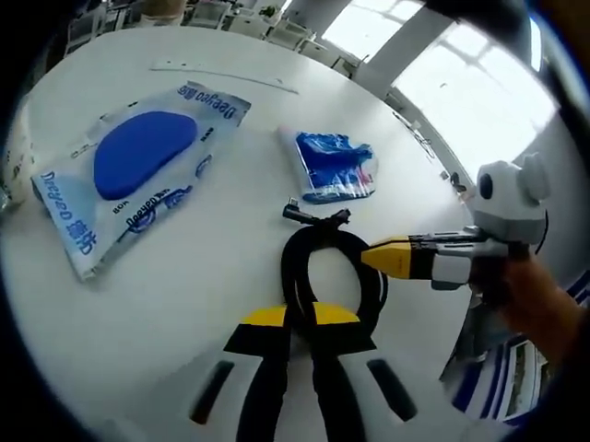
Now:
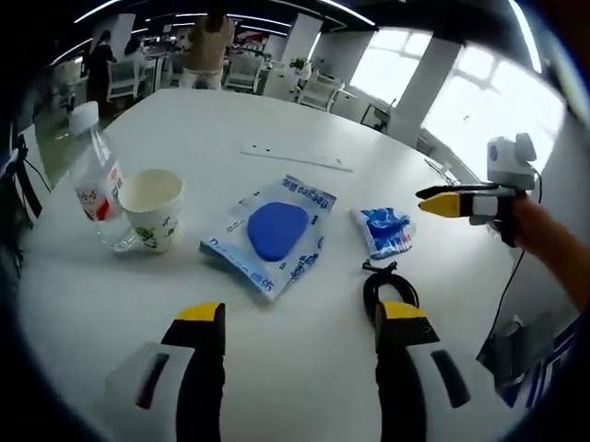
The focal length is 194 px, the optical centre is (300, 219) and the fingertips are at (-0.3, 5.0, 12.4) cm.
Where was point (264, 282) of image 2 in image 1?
[85, 238]
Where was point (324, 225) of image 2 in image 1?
[226, 142]
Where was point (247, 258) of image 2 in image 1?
[80, 197]
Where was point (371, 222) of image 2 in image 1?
[307, 140]
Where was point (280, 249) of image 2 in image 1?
[130, 178]
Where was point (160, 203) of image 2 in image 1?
out of view
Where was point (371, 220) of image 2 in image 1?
[308, 138]
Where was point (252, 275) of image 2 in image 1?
[70, 226]
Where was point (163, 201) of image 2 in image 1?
out of view
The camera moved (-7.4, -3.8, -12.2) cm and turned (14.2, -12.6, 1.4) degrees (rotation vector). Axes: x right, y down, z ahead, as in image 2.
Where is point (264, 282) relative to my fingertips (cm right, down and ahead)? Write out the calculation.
Match in image 1: (85, 238)
Lens distortion: too large to triangulate
Estimated depth: about 20.4 cm
Right of the camera: about -4.0 cm
Down from the camera: about 7.1 cm
Offset = (right, down, depth) - fingertips = (-4.0, 7.1, 20.4) - (-0.3, 5.0, 12.4) = (-3.7, 2.1, 8.0) cm
Is that point where the fingertips would close? no
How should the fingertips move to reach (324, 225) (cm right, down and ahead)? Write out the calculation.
Match in image 1: (226, 142)
Lens distortion: too large to triangulate
Estimated depth: about 30.2 cm
Right of the camera = (x - centre x) * depth / focal length = (324 - 300) * 30.2 / 194 = 3.7 cm
Down from the camera = (y - centre y) * depth / focal length = (225 - 219) * 30.2 / 194 = 0.9 cm
Offset = (right, down, depth) - fingertips = (3.7, 0.9, 30.2) - (-0.3, 5.0, 12.4) = (4.0, -4.1, 17.8) cm
Is that point where the fingertips would close? no
